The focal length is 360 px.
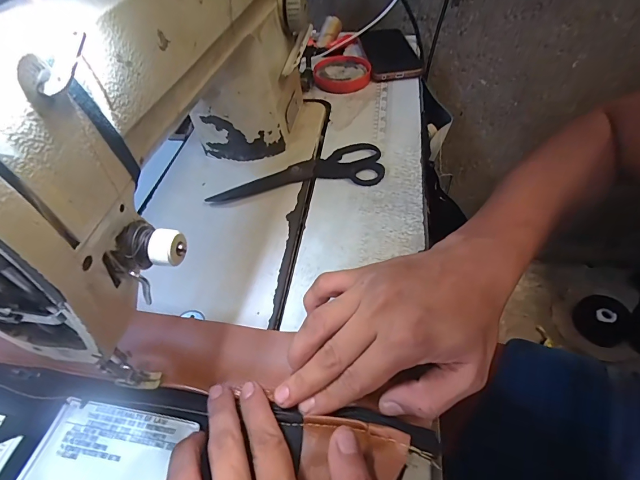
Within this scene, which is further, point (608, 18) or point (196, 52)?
point (608, 18)

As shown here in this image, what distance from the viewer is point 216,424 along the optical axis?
212 mm

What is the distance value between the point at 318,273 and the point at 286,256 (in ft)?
0.12

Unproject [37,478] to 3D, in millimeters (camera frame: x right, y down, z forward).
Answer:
(-177, 149, 225)

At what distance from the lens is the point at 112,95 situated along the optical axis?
16.4 centimetres

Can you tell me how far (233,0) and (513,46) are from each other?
0.65 meters

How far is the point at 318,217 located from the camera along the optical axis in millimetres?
365

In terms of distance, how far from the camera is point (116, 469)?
0.742 feet

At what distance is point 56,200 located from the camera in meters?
0.14

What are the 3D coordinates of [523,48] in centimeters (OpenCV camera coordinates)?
(40.1, -37.5, 70.5)

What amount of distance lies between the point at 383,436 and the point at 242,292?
0.16m

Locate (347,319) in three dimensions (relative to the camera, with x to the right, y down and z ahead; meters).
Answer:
(0.018, 0.050, 0.226)

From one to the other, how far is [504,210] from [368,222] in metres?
0.12

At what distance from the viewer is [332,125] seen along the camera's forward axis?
1.531 feet

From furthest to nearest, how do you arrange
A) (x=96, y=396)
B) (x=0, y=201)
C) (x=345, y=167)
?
(x=345, y=167), (x=96, y=396), (x=0, y=201)

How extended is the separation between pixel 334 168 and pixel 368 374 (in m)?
0.25

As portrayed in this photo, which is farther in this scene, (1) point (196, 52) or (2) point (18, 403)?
(2) point (18, 403)

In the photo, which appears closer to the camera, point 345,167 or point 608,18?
point 345,167

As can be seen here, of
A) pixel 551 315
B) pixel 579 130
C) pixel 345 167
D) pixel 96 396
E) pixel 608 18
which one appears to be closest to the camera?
pixel 96 396

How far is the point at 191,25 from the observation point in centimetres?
22.4

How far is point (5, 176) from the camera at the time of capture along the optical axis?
0.399ft

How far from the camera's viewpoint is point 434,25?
0.69m

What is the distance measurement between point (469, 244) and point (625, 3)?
2.356 feet
